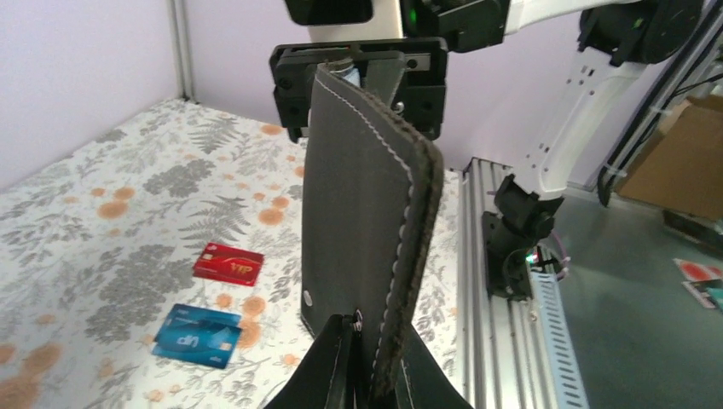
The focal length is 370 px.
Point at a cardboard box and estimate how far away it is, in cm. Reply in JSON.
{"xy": [673, 181], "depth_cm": 80.0}
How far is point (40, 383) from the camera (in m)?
0.369
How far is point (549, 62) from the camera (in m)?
0.733
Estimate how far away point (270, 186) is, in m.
0.676
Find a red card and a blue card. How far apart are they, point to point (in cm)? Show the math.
Red card: at (229, 264), depth ≈ 52.2 cm
Blue card: at (194, 341), depth ≈ 42.9 cm
Offset in the image plane ≈ 7.5 cm
Depth offset = 52.2 - 42.9 = 9.3 cm
Total distance = sqrt(offset in the image plane^2 + depth offset^2) = sqrt(7.5^2 + 9.3^2) = 11.9 cm
